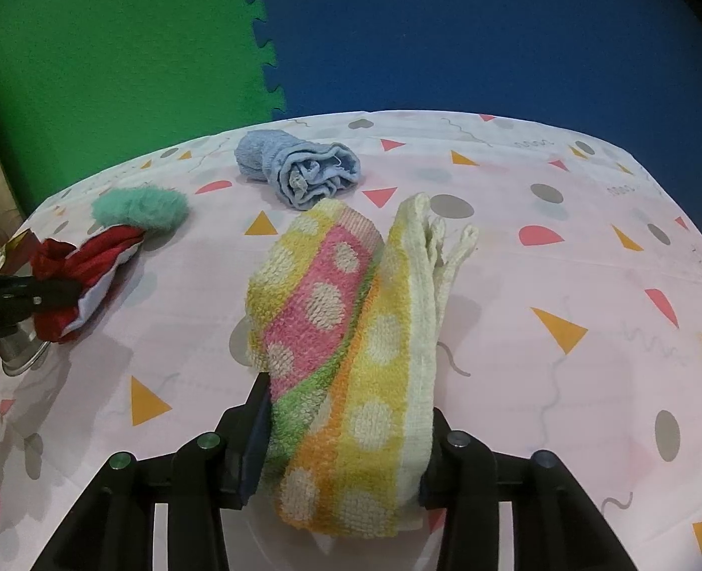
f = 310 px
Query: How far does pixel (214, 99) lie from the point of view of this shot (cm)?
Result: About 37.1 centimeters.
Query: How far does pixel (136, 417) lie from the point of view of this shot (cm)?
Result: About 11.5 centimeters.
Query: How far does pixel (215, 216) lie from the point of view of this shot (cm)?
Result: About 22.9 centimeters.
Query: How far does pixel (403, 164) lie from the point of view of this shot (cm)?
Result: About 25.6 centimeters.
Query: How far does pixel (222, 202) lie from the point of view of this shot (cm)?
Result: About 24.4 centimeters.
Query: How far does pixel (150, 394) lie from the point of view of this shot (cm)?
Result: About 12.5 centimeters.
